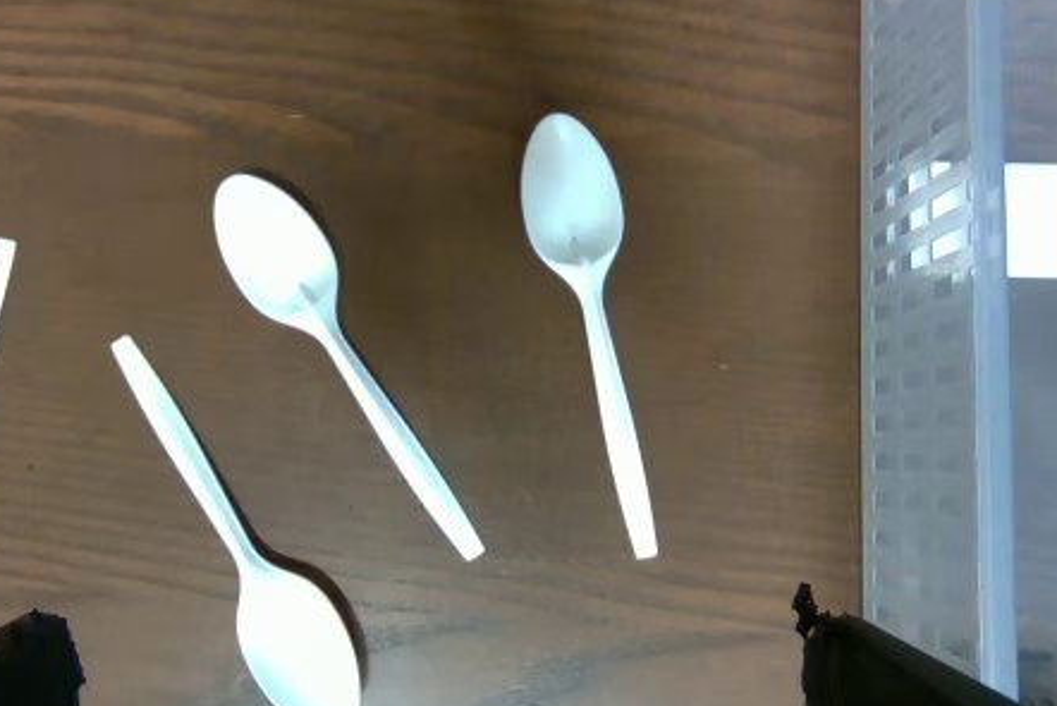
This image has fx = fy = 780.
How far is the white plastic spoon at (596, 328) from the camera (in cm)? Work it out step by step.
Actual size: about 17.0 cm
Opposite edges: (554, 116), (642, 557)
Apparent size = sqrt((642 - 554)^2 + (557 - 116)^2) = 450 px
Depth = focal length * actual size / apparent size = 780 * 17.0 / 450 = 29.5 cm
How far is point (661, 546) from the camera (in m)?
0.292
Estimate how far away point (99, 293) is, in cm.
30.6
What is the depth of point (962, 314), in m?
0.223
